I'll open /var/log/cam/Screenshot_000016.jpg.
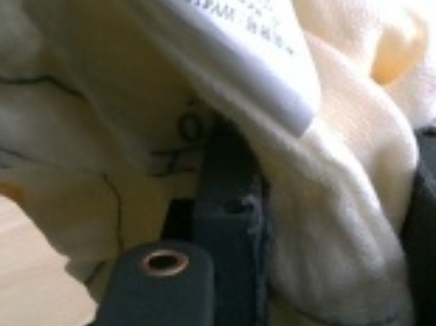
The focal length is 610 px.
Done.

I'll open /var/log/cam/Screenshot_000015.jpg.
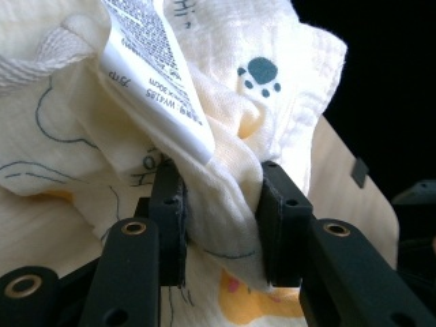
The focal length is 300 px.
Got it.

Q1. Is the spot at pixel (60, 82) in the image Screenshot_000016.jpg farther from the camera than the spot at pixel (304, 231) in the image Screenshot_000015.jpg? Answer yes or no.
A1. Yes

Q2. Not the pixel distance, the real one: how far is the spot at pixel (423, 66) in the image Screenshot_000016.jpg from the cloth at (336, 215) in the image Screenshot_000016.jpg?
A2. About 3.3 cm

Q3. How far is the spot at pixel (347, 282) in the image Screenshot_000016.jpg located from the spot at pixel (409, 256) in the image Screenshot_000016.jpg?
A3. About 1.0 cm

